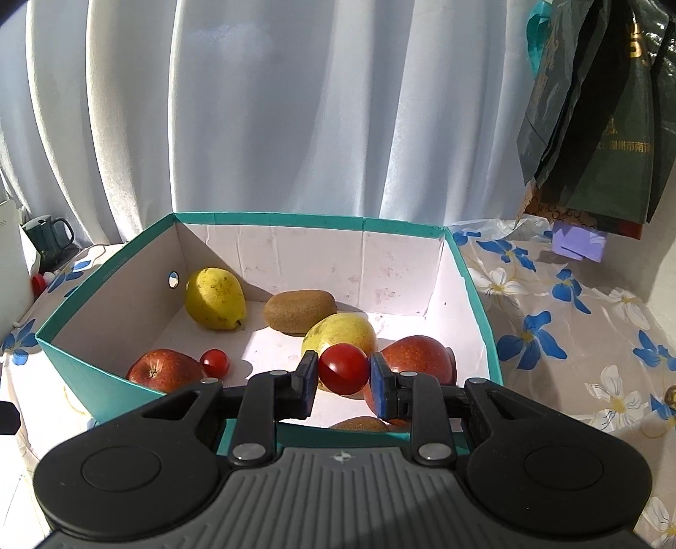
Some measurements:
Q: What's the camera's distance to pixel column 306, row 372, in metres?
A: About 0.109 metres.
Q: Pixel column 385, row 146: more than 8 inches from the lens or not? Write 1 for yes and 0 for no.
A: 1
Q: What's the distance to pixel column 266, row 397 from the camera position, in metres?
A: About 0.078 metres.
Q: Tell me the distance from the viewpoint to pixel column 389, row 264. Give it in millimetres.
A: About 307 millimetres.
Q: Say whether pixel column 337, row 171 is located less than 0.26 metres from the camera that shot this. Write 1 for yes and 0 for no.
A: 0
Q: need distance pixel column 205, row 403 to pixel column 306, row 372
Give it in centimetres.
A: About 4.3 centimetres.
